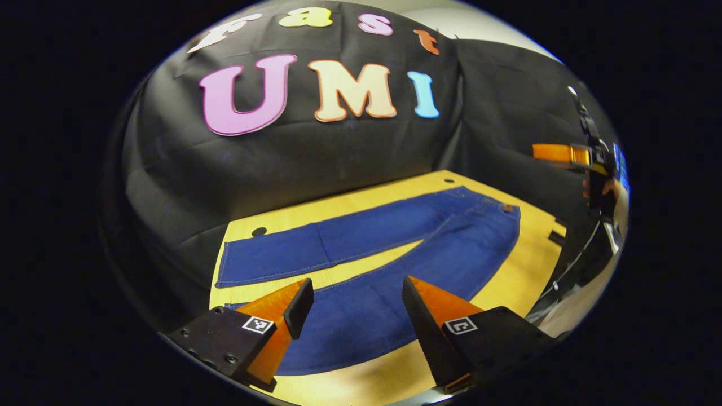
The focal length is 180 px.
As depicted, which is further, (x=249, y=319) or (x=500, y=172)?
(x=500, y=172)

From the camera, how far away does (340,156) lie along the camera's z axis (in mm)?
574

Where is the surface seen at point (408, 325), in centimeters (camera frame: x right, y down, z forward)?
(7.5, 21.3, 21.9)

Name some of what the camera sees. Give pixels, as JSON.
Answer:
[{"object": "yellow wooden table", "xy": [525, 276]}]

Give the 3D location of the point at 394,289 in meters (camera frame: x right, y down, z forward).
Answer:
(0.062, 0.172, 0.293)

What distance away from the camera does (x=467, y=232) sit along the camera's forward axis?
0.412 m

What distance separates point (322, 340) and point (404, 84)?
2.803 ft

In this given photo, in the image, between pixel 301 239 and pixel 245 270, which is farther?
pixel 301 239

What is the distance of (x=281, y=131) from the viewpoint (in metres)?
0.454

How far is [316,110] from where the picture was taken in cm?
46.4

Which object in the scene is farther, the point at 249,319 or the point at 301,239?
the point at 301,239

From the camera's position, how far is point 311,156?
1.750ft

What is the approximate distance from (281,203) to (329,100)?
0.420 m

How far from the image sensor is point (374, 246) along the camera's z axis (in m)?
0.416

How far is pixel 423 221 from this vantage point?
1.594 feet

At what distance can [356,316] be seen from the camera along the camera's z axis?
245mm

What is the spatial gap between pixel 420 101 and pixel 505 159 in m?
0.501

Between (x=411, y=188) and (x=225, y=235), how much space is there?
725mm
